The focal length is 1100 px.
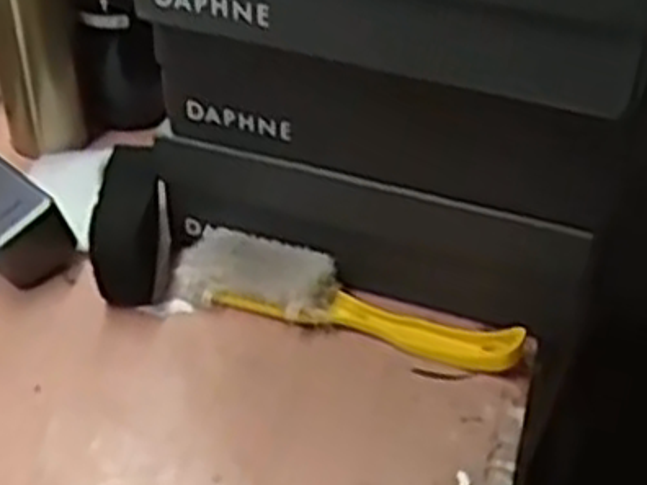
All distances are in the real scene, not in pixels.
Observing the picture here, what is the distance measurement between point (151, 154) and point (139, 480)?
0.226m

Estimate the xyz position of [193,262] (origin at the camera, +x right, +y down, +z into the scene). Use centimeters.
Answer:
(-8.6, 1.3, 73.1)

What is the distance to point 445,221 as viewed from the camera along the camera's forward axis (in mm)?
692

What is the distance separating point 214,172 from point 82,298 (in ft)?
0.403

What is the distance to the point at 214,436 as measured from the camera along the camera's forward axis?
656mm

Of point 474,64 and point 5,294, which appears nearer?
point 474,64

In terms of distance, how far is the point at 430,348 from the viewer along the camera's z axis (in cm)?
70.2

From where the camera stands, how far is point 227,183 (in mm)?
734

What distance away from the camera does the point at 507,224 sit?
0.671 metres

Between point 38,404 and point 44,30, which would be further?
point 44,30

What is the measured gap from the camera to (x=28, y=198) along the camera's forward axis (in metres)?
0.735

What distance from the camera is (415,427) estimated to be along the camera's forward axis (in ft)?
2.164

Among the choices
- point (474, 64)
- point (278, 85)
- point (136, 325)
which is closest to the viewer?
point (474, 64)

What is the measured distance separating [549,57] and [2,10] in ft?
1.434

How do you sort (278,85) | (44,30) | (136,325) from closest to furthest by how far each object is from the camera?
(278,85), (136,325), (44,30)

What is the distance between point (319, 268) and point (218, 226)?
0.290ft

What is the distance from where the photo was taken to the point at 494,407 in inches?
26.24

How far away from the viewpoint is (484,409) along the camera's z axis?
66.6 cm

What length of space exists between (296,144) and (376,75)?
0.095 meters

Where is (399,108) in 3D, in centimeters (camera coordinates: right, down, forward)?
(4.4, -7.7, 62.8)

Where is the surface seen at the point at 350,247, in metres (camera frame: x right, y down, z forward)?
(0.018, 0.003, 0.742)

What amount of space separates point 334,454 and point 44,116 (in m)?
0.381

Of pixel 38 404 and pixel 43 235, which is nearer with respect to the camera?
pixel 38 404
